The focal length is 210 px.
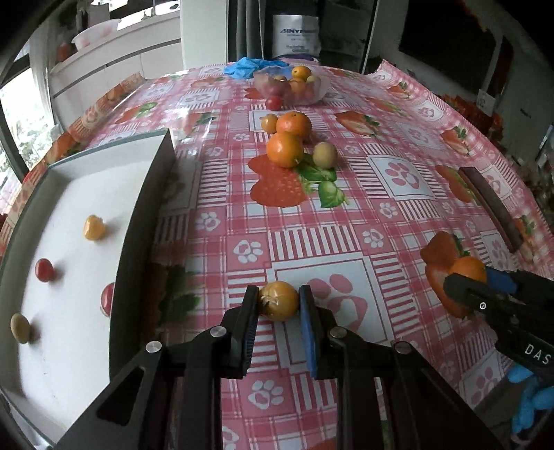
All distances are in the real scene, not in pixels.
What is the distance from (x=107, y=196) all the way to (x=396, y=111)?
51.3cm

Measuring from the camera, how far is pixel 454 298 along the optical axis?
113 millimetres

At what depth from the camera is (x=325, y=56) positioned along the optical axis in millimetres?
1232

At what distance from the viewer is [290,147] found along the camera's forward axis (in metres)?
0.181

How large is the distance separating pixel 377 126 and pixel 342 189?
18.7cm

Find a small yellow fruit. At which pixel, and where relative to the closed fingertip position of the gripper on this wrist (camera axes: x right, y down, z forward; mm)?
(279, 300), offset (0, -1, -23)

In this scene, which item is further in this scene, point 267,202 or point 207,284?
point 267,202

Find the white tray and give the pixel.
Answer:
(55, 249)

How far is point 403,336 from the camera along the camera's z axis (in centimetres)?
11.6

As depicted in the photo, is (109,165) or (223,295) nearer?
(223,295)

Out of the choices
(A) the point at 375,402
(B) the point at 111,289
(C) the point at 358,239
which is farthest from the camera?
(C) the point at 358,239

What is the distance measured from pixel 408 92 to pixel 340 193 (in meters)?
0.519

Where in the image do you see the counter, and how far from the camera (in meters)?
(398, 221), 0.172 meters

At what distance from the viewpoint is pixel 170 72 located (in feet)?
2.995

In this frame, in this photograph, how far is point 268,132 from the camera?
0.229 meters

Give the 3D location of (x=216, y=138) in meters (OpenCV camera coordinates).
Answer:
(-0.074, -0.114, 0.223)

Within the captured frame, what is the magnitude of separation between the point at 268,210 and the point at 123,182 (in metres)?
0.158

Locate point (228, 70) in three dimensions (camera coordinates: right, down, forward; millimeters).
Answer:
(-129, -419, 408)

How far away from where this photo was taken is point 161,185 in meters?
0.165

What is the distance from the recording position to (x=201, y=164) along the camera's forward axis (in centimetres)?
19.5
